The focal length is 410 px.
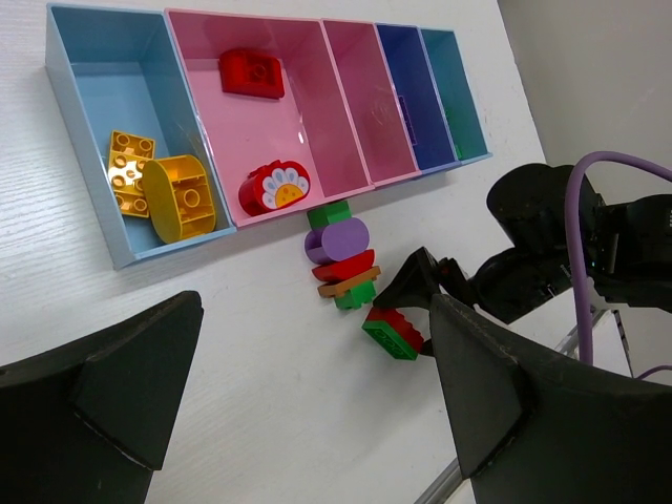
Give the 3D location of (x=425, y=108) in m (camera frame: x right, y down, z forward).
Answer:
(0.117, -0.177, 0.495)

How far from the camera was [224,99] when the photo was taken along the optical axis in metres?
0.39

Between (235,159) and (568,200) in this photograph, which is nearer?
(568,200)

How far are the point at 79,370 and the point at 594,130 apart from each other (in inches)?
37.07

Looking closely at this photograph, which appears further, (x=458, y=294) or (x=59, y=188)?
(x=458, y=294)

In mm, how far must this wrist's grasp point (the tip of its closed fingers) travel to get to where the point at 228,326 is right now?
239

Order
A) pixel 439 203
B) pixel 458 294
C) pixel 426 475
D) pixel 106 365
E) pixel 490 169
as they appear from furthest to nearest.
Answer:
pixel 490 169 > pixel 439 203 > pixel 426 475 > pixel 458 294 > pixel 106 365

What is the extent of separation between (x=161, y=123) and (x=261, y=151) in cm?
9.8

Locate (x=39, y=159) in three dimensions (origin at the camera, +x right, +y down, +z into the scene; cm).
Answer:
(-21.2, -7.1, 30.0)

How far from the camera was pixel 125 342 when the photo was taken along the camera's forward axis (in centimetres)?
9.7

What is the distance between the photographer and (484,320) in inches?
4.44

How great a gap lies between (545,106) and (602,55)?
12.6 cm

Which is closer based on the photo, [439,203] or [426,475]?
[426,475]

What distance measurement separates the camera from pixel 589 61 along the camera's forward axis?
0.76m

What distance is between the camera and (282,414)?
0.39 m

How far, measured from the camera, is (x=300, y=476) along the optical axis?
0.39 meters

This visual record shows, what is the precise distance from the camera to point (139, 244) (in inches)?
12.95

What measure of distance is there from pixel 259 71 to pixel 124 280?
231 mm

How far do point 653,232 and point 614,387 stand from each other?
1.012ft

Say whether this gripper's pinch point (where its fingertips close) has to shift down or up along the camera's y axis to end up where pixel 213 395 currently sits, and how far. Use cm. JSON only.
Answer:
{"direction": "down", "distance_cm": 10.3}

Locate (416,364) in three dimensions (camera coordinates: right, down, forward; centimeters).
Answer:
(10.7, 13.3, 50.2)

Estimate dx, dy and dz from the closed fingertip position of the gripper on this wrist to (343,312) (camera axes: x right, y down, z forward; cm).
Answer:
(2.2, 4.4, 29.7)

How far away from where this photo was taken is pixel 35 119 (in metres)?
0.30

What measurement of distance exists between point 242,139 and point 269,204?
0.08m

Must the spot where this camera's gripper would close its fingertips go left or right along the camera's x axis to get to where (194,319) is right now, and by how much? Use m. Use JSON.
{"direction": "left", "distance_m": 0.042}

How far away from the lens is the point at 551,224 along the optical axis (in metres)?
0.32

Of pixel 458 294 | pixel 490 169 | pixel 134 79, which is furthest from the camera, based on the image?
pixel 490 169
